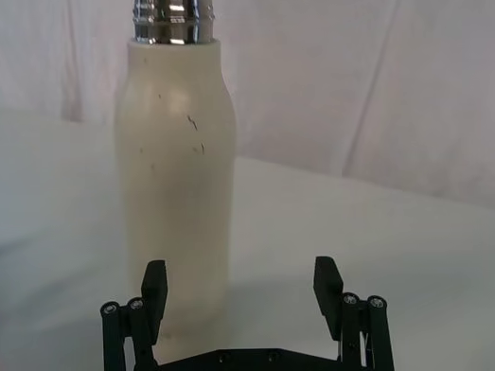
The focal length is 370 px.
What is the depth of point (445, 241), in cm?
38.0
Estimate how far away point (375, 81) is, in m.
0.497
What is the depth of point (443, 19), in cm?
44.5
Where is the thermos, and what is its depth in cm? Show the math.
Location: (173, 163)
Opposite edges: (119, 174), (232, 174)
Span in the image = 232 - 119 = 113 px
Real span ~ 6.1 cm
Distance from the camera = focal length * real span / span in the image = 370 * 6.1 / 113 = 20.0 cm
